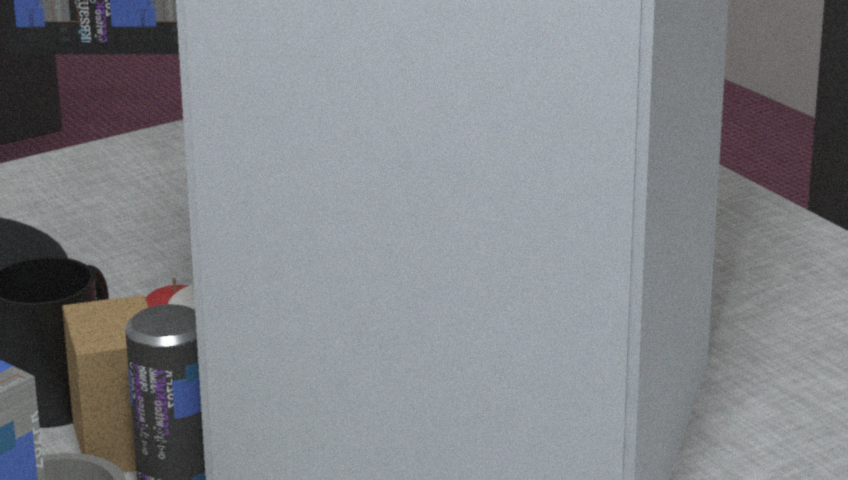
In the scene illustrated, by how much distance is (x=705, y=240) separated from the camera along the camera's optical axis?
58.21 inches

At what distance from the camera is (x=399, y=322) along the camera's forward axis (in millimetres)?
1267

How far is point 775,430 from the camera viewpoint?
4.889 ft

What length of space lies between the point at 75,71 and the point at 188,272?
2878mm

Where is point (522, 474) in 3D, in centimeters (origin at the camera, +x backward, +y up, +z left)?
(-128.9, -14.3, -6.0)

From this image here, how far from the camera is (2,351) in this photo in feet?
4.875

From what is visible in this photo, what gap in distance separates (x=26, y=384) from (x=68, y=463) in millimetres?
182

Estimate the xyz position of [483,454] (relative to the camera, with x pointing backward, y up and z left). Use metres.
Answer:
(-1.291, -0.131, -0.036)

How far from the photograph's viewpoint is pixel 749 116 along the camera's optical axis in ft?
13.988

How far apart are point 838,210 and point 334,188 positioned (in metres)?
1.204

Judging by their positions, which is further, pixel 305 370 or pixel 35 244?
pixel 35 244

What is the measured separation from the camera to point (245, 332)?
4.269ft

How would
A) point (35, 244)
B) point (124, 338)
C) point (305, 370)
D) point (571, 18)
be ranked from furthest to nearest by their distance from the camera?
1. point (35, 244)
2. point (124, 338)
3. point (305, 370)
4. point (571, 18)

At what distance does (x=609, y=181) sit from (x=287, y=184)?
0.194 metres

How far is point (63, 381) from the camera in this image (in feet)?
4.884

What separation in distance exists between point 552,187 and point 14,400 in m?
0.342

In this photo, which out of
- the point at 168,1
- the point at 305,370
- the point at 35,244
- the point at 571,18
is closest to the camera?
the point at 571,18

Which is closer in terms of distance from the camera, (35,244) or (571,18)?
(571,18)

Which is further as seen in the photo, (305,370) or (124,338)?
(124,338)

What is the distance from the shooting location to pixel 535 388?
1.261 metres

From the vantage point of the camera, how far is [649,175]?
119.3 centimetres

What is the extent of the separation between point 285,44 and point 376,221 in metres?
0.118

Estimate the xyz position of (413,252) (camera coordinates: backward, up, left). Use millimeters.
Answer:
(-1244, -7, 6)
